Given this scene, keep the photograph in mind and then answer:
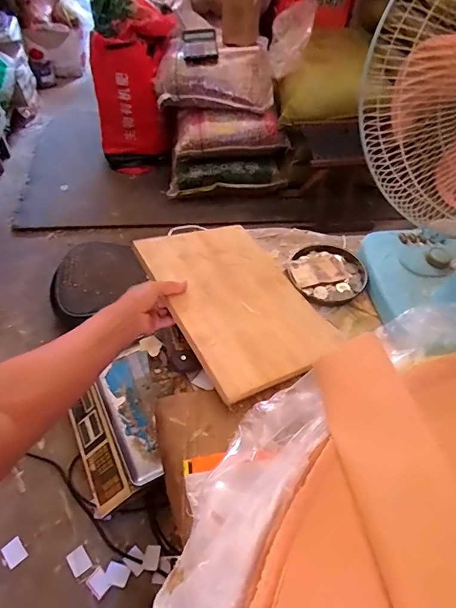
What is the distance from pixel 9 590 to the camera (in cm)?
75.5

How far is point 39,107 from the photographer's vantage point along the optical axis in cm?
191.0

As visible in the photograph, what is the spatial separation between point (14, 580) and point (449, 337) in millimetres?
916

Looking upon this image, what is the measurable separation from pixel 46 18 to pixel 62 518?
2.239 meters

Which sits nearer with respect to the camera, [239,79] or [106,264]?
[106,264]

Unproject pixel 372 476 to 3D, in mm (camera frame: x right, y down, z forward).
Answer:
(158, 188, 423)

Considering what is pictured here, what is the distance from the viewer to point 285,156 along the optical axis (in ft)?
4.927

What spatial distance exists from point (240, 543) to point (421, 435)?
231 millimetres

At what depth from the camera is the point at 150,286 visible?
1.804 ft

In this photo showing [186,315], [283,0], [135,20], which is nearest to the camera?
[186,315]

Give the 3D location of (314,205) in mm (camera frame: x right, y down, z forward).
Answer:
(354, -403, 1588)

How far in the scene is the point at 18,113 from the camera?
176.8 cm

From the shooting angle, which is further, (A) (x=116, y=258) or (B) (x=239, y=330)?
(A) (x=116, y=258)

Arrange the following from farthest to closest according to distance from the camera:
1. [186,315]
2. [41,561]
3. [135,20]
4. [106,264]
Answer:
[135,20]
[106,264]
[41,561]
[186,315]

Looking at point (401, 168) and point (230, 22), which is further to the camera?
point (230, 22)

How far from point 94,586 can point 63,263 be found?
0.813 m

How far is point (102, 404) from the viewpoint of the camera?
89.5cm

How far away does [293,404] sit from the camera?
19.78 inches

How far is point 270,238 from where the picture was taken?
2.484 ft

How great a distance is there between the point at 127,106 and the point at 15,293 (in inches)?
31.57

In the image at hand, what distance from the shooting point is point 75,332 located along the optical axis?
0.458 metres

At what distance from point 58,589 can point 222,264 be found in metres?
0.716

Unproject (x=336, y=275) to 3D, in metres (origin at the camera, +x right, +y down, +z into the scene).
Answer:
(0.190, -0.051, 0.679)
